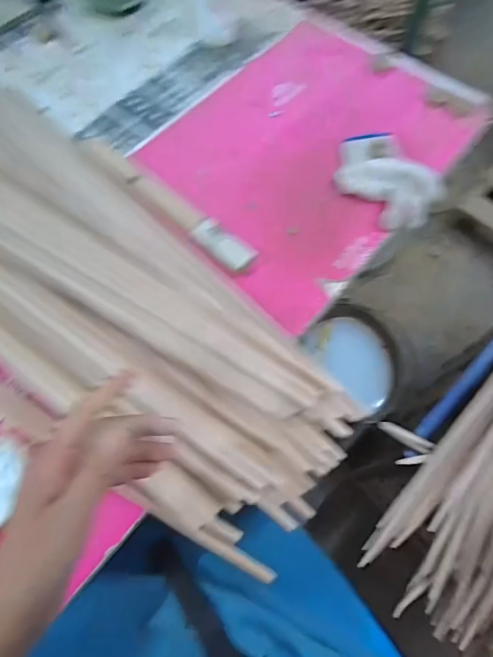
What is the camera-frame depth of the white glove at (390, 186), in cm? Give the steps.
Opposite edges: (341, 143), (428, 214)
Real size across the view: about 15.2 cm
Apparent size = sqrt((428 - 341)^2 + (214 - 143)^2) = 112 px
Focal length: about 410 px
Distance from the camera = focal length * real size / apparent size = 410 * 15.2 / 112 = 55.6 cm
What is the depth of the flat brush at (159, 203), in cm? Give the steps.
Opposite edges: (80, 142), (249, 265)
Real size across the view: about 27.0 cm
Apparent size = sqrt((249 - 80)^2 + (265 - 142)^2) = 209 px
Distance from the camera = focal length * real size / apparent size = 410 * 27.0 / 209 = 53.0 cm
